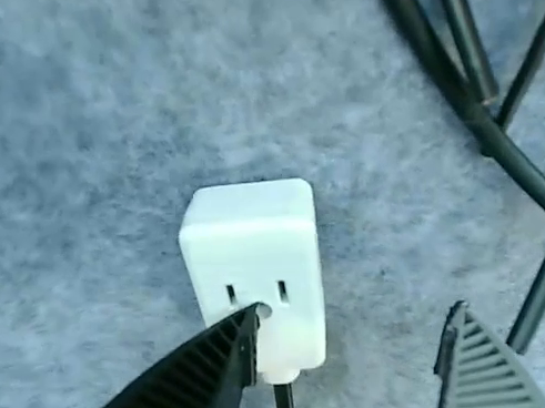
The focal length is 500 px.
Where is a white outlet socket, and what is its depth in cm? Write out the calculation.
Pixel: (253, 272)
Edge pixels: (194, 291), (321, 276)
Apparent size = sqrt((321 - 194)^2 + (291 - 276)^2) = 128 px
Physical size: about 3.4 cm
Depth = focal length * physical size / apparent size = 500 * 3.4 / 128 = 13.3 cm
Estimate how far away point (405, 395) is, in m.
0.198
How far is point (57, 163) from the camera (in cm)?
13.4
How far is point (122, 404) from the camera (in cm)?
9.4
